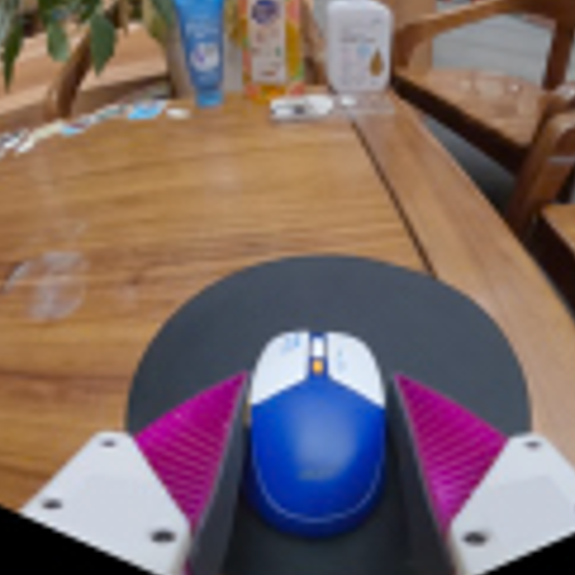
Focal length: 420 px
true distance the spot at pixel (567, 26) to the spot at pixel (35, 297) (metres) = 1.48
sensor-to-spot at pixel (301, 548) distance (metres) = 0.15
the spot at pixel (548, 149) depth (metres) = 0.53
